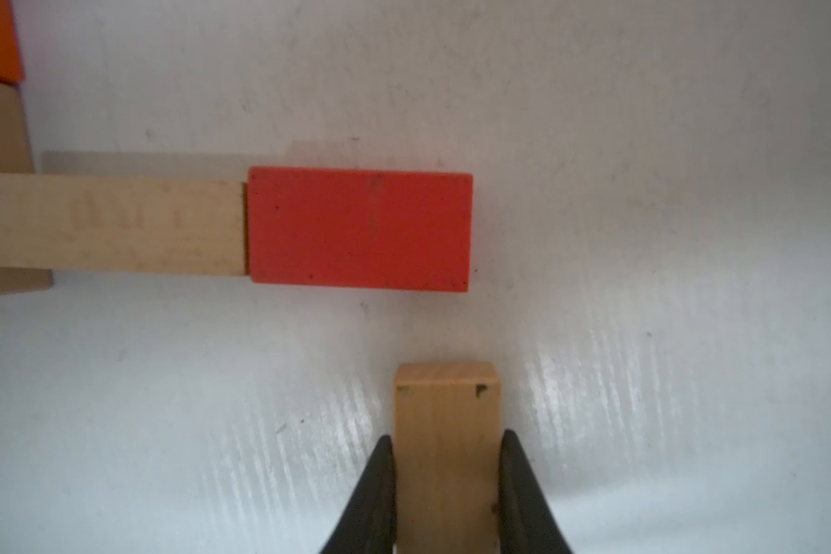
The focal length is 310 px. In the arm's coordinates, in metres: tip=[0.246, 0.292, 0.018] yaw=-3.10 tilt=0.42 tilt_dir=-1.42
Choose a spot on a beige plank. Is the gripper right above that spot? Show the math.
Beige plank: pixel (446, 441)
Going straight down, the gripper lands at: (436, 455)
Offset right in the image ≈ 0.003 m
Offset up in the image ≈ 0.009 m
Image right, in the arm's axes = (cos(yaw), sin(yaw)) = (cos(-3.10), sin(-3.10)) = (-0.999, -0.042)
Image up, in the arm's axes = (-sin(yaw), cos(yaw)) = (0.042, -0.999)
Move = offset right * image right + offset up * image up = 0.003 * (-0.999, -0.042) + 0.009 * (0.042, -0.999) = (-0.003, -0.009) m
New position = tip + move = (0.246, 0.292) + (-0.003, -0.009) = (0.243, 0.283) m
Length of the move = sqrt((-0.003)^2 + (-0.009)^2) = 0.009 m
Lined up (within 0.02 m)? 0.009 < 0.02, so yes
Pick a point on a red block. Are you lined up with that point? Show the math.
Red block: pixel (340, 226)
Going straight down, the gripper lands at: (436, 455)
Offset right in the image ≈ -0.026 m
Offset up in the image ≈ 0.064 m
Image right, in the arm's axes = (cos(yaw), sin(yaw)) = (cos(-3.10), sin(-3.10)) = (-0.999, -0.042)
Image up, in the arm's axes = (-sin(yaw), cos(yaw)) = (0.042, -0.999)
Move = offset right * image right + offset up * image up = -0.026 * (-0.999, -0.042) + 0.064 * (0.042, -0.999) = (0.029, -0.063) m
New position = tip + move = (0.246, 0.292) + (0.029, -0.063) = (0.275, 0.229) m
Length of the move = sqrt(0.029^2 + (-0.063)^2) = 0.069 m
Lined up (within 0.02 m)? 0.069 >= 0.02, so no
